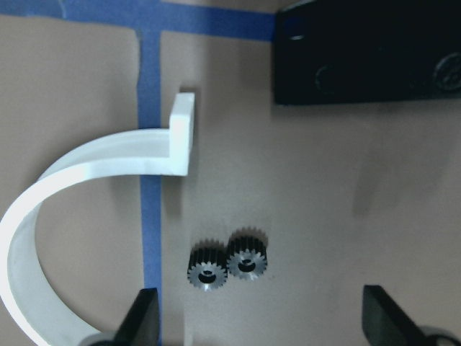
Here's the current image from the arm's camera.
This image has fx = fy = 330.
- hand lateral shift for the gear at column 247, row 257: 5 mm left
- EE vertical move in image to aim at the gear at column 247, row 257: Up
